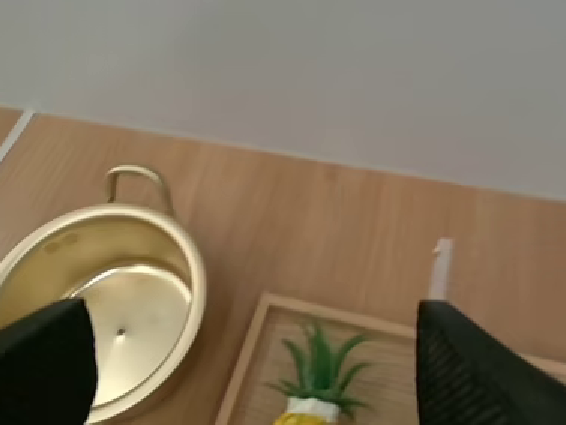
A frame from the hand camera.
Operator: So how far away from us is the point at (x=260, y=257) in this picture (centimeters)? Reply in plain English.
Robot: Seen from the camera, the point at (x=260, y=257) lies at a depth of 50.5 centimeters.
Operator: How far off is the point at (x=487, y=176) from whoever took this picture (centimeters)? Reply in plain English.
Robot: The distance between the lens and the point at (x=487, y=176) is 49.2 centimeters.
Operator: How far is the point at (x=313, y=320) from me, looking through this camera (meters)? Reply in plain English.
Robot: In camera coordinates, the point at (x=313, y=320) has a depth of 0.453 meters.
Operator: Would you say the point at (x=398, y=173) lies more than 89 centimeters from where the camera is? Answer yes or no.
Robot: no
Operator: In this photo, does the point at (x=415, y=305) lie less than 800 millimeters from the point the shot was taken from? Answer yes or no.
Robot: yes
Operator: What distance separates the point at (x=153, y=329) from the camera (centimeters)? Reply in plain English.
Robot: In this image, the depth of the point at (x=153, y=329) is roughly 44.8 centimeters.
